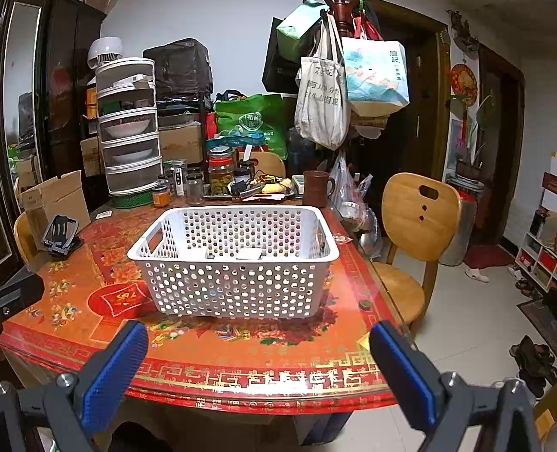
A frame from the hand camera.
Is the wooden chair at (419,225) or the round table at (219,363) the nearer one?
round table
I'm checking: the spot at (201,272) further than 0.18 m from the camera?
Yes.
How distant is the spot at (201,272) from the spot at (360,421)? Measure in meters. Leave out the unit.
1.002
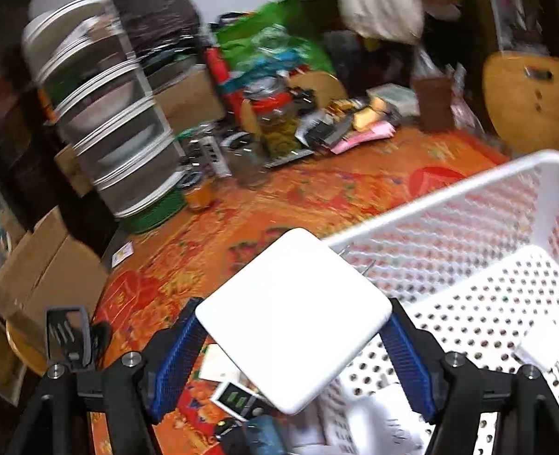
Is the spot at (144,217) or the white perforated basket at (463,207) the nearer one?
white perforated basket at (463,207)
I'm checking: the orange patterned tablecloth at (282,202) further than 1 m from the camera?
No.
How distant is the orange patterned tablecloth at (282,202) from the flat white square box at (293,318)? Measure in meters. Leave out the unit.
0.442
